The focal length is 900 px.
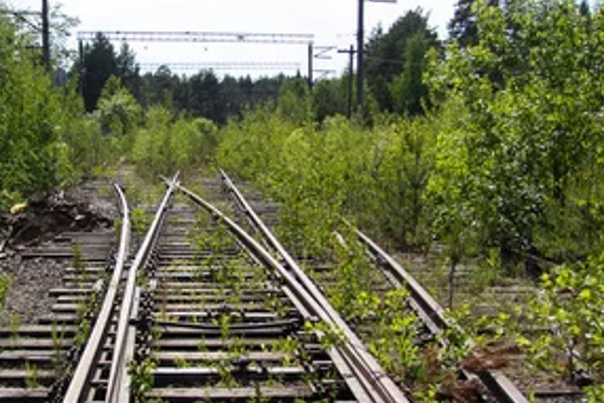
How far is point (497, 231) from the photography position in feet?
31.9

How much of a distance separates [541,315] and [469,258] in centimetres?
563

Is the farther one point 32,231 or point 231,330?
point 32,231

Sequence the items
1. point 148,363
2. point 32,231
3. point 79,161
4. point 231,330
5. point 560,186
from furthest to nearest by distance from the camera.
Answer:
point 79,161 → point 32,231 → point 560,186 → point 231,330 → point 148,363

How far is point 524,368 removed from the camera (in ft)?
19.6

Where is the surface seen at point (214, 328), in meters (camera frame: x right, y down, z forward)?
(-0.65, 0.94, 6.62)

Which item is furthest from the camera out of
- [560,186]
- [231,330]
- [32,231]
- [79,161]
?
[79,161]

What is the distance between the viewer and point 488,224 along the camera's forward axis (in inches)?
380

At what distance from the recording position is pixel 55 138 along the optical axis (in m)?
22.1

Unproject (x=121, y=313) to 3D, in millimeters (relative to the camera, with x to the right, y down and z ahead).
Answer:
(-1332, 829, 6532)

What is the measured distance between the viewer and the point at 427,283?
8.93m

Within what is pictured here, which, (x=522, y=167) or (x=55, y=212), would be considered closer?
(x=522, y=167)

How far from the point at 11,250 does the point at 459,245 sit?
5.84 metres

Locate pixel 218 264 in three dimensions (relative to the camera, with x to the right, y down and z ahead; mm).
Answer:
(-883, 669, 9460)

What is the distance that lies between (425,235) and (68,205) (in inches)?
234

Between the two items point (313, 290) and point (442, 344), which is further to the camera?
point (313, 290)

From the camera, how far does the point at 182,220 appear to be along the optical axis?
14.2 meters

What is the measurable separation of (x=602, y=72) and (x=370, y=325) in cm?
353

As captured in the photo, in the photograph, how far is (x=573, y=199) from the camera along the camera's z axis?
8017 mm

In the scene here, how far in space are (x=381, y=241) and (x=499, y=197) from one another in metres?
3.00

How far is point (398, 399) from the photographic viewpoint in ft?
15.4

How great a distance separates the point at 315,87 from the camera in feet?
177

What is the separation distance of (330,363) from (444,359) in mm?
676
